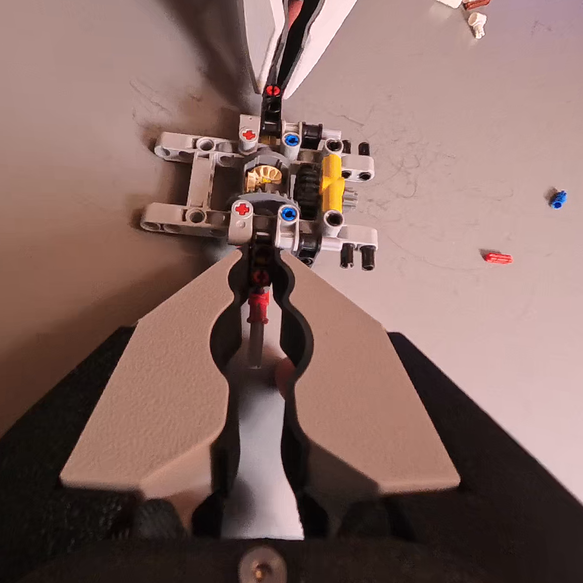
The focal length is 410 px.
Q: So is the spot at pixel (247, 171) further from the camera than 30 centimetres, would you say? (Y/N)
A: N
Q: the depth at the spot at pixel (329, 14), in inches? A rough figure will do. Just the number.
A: 6
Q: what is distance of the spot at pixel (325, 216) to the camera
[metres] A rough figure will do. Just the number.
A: 0.14
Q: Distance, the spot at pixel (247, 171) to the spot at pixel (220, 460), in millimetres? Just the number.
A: 112
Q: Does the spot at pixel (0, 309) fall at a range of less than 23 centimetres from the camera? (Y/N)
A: Y
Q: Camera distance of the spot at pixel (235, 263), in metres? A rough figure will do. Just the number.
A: 0.12
